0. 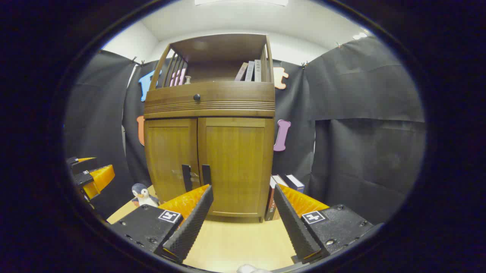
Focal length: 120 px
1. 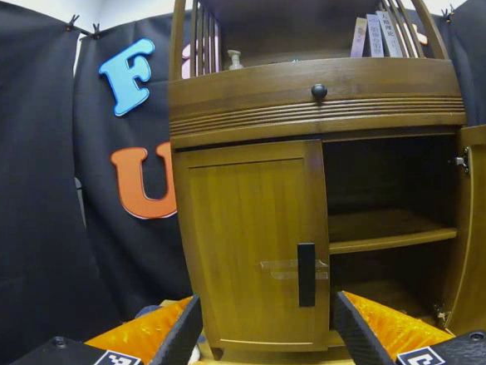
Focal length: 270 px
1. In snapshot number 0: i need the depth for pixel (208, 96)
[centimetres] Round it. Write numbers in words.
forty centimetres
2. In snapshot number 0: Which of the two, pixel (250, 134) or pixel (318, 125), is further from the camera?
pixel (318, 125)
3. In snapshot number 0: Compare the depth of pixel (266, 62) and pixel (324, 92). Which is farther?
pixel (324, 92)
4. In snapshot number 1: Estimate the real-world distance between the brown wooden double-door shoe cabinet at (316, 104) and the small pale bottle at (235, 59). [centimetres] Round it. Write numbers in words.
forty-six centimetres
